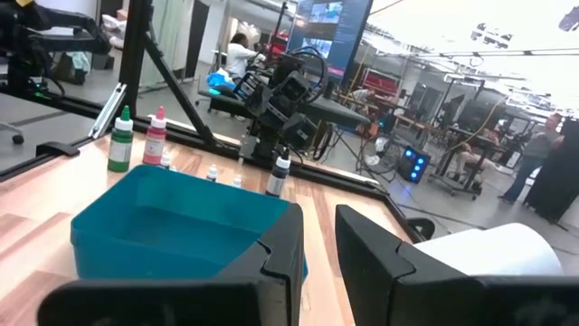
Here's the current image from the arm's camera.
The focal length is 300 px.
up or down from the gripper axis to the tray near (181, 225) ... down
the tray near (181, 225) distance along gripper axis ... 29 cm
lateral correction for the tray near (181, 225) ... left
